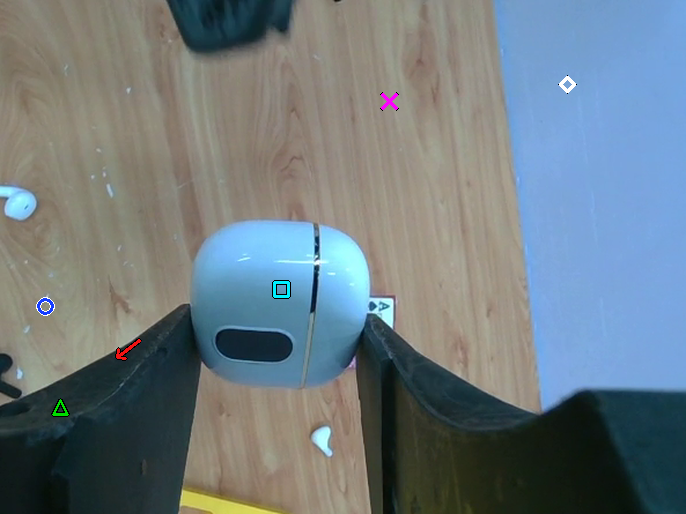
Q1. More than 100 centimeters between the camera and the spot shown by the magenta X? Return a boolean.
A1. false

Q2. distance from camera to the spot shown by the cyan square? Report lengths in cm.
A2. It's roughly 11.1 centimeters from the lens.

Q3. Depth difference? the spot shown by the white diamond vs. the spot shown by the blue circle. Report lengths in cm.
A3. Estimated 29.3 centimeters.

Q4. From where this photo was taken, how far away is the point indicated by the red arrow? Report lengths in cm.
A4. 9.9 centimeters, roughly.

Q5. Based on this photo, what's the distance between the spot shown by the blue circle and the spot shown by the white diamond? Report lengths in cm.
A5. My estimate is 56.8 centimeters.

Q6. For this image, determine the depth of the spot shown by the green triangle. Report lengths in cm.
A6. It's roughly 7.5 centimeters from the lens.

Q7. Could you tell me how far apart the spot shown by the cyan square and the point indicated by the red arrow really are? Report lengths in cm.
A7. Best guess: 3.8 centimeters.

